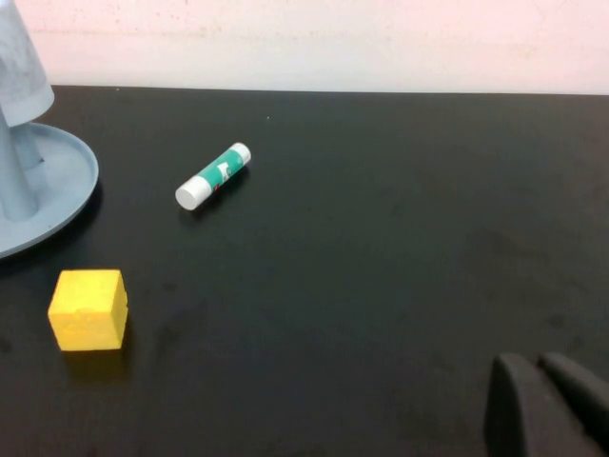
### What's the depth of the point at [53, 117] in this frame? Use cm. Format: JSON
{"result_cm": 48.9}

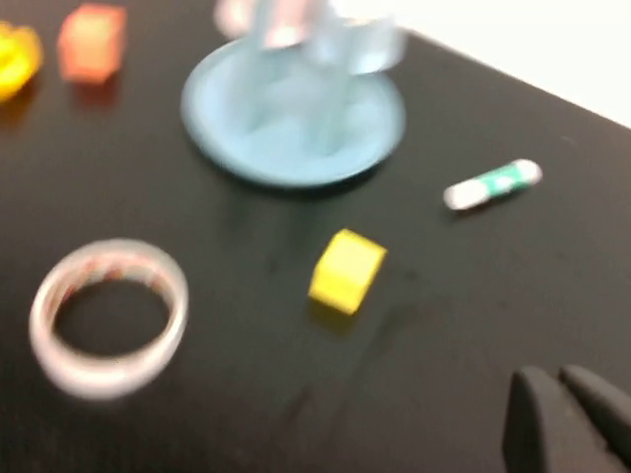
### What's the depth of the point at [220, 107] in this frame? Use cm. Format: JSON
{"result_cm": 46.5}

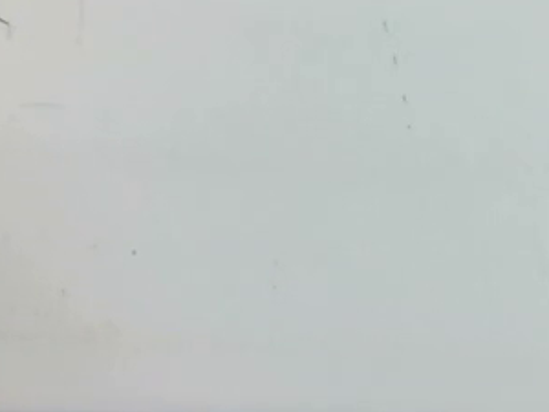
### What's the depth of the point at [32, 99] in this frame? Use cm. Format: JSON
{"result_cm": 53.9}

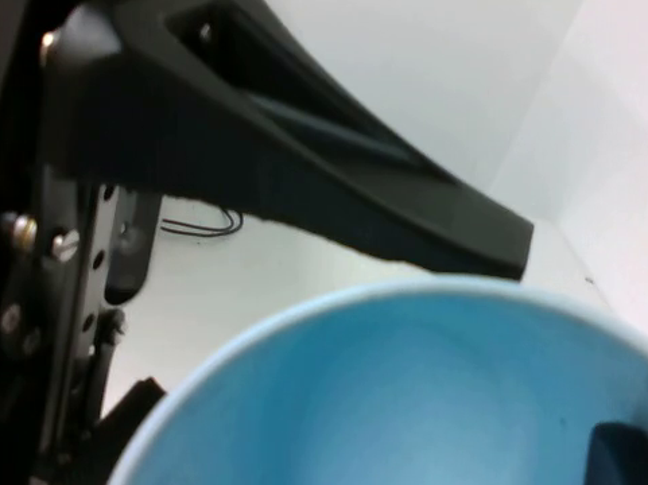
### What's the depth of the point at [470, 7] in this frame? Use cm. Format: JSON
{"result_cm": 89.2}

